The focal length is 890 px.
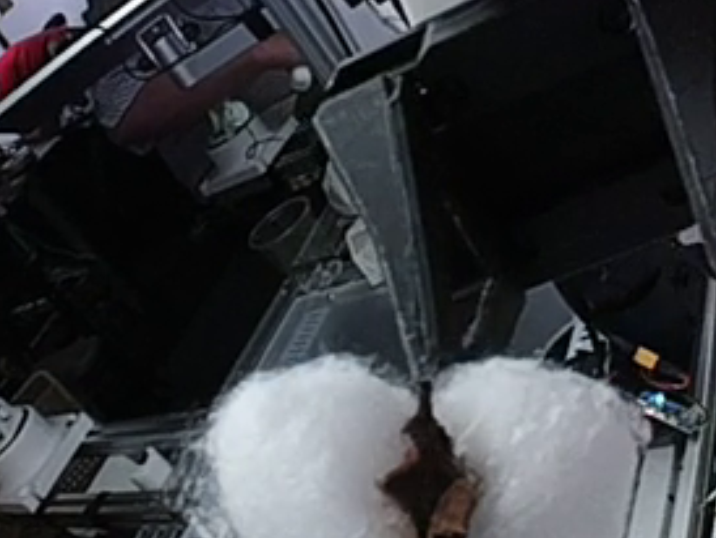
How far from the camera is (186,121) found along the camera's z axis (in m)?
1.45

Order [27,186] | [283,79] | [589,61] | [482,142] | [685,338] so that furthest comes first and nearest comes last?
[27,186] > [283,79] > [685,338] > [482,142] > [589,61]

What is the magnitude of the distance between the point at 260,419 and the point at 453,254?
100mm

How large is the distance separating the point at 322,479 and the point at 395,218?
83mm

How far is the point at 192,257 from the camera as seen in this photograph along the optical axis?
3.77 meters

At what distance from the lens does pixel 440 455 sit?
93 mm

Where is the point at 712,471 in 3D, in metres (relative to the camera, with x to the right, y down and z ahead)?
(0.227, 0.135, 0.538)

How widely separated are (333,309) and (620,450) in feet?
2.98

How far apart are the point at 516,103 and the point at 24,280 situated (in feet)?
10.70

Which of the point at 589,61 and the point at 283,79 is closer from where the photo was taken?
the point at 589,61

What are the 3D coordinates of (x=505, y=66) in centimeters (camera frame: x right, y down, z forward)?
(3.2, -4.4, 18.8)

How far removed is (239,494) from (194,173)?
1522mm

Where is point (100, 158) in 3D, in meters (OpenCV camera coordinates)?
(-1.103, -0.459, 3.688)

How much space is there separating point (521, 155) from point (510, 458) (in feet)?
0.43

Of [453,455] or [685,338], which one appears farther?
[685,338]

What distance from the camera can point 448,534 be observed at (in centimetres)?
8.9

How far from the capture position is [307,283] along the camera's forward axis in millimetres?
1081

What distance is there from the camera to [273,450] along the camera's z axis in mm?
91

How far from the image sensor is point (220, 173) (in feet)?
4.96

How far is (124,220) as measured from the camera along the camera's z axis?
3.74 meters

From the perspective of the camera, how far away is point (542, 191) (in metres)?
0.21

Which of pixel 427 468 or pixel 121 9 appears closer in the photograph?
pixel 427 468

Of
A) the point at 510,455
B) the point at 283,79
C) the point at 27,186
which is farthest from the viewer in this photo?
the point at 27,186
